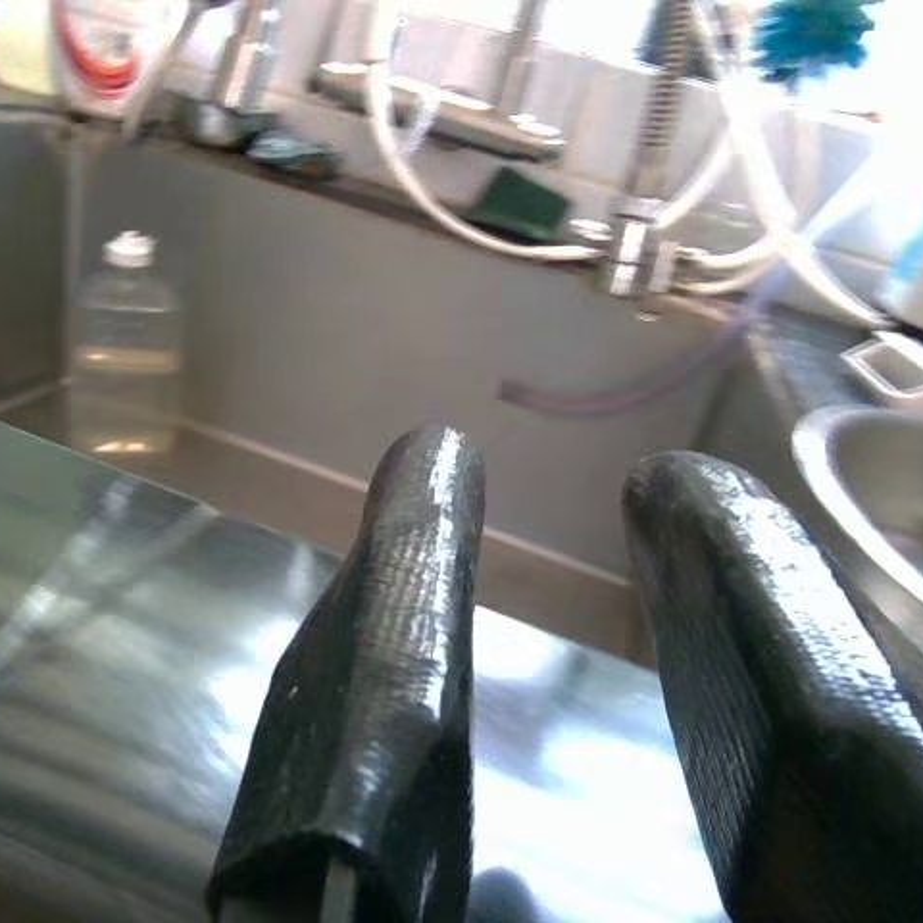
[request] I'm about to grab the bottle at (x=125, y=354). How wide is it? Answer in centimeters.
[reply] Approximately 7.1 cm.
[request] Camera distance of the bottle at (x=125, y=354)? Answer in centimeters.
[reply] Around 56.2 cm.
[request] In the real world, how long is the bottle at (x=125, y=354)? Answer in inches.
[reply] I'd guess 6.4 in.
